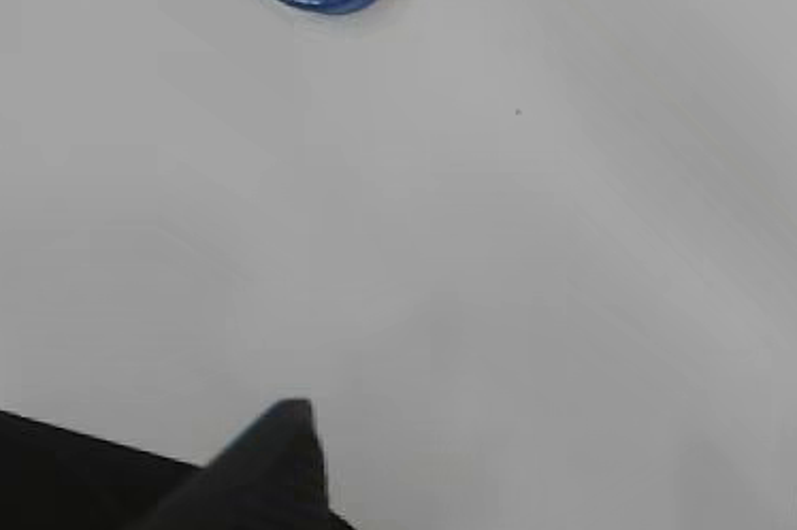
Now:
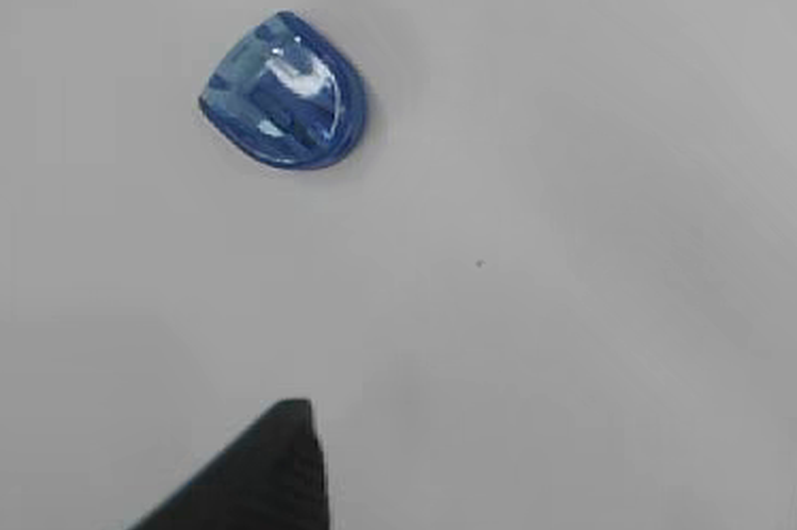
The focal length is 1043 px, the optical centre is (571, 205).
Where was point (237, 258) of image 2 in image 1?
[267, 109]
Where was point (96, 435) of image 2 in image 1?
[135, 289]
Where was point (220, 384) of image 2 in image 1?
[256, 237]
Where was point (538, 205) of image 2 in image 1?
[577, 49]
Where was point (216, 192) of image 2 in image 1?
[242, 40]
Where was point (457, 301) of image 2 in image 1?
[495, 151]
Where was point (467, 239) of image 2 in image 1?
[504, 87]
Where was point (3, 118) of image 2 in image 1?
out of view
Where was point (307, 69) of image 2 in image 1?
out of view
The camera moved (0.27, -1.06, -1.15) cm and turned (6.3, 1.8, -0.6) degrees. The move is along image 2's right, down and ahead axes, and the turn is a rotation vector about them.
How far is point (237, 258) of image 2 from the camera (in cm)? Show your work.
In image 1: (267, 109)
Lens distortion: small
Corrected for the turn = (267, 109) rotated by (-6.3, -1.8, 0.6) degrees = (233, 220)
Shift in y = 220 - 258 = -38 px
Pixels from centre = 220 - 205 = 15 px
Depth = (focal length * move down - pixels from centre * move ahead) / shift = (1043 * (-1.06) - 15 * (-1.15)) / (-38) = (-1105.58 - (-17.25)) / (-38) = -1088.33 / (-38) = 28.6 cm
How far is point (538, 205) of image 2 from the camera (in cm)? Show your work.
In image 1: (577, 49)
Lens distortion: small
Corrected for the turn = (577, 49) rotated by (-6.3, -1.8, 0.6) degrees = (545, 165)
Shift in y = 165 - 205 = -40 px
Pixels from centre = 165 - 205 = -40 px
Depth = (focal length * move down - pixels from centre * move ahead) / shift = (1043 * (-1.06) - (-40) * (-1.15)) / (-40) = (-1105.58 - 46) / (-40) = -1151.58 / (-40) = 28.8 cm
